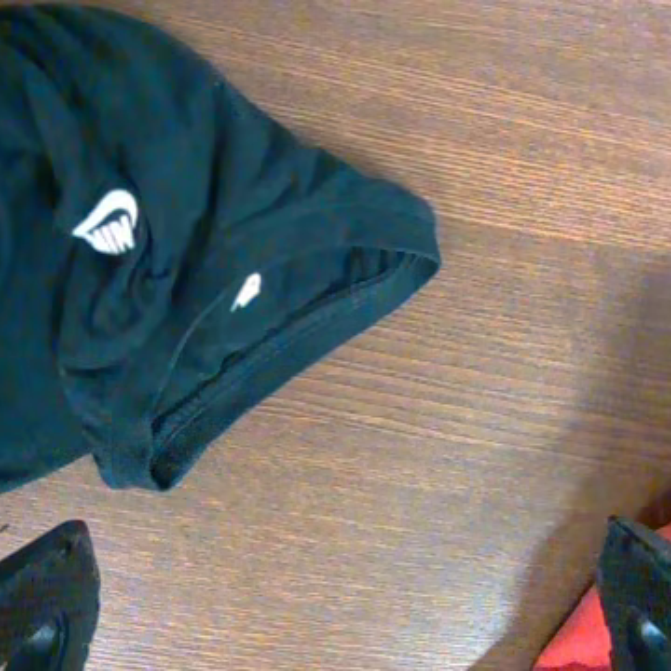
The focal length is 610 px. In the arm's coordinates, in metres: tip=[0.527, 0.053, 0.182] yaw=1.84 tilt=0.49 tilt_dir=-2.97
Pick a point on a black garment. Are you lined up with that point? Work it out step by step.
Black garment: pixel (95, 258)
Spot straight below the gripper: (328, 420)
Offset right in the picture ≈ -0.102 m
Offset up in the picture ≈ 0.072 m
Picture right, in the arm's axes = (cos(yaw), sin(yaw)) = (cos(1.84), sin(1.84)) = (-0.266, 0.964)
Picture up, in the arm's axes = (-sin(yaw), cos(yaw)) = (-0.964, -0.266)
Move = offset right × picture right + offset up × picture up = -0.102 × (-0.266, 0.964) + 0.072 × (-0.964, -0.266) = (-0.042, -0.117) m
New position = tip + move = (0.527, 0.053) + (-0.042, -0.117) = (0.485, -0.064) m
Distance to move = √((-0.042)² + (-0.117)²) = 0.124 m
Lined up (within 0.02 m)? 0.124 ≥ 0.02, so no
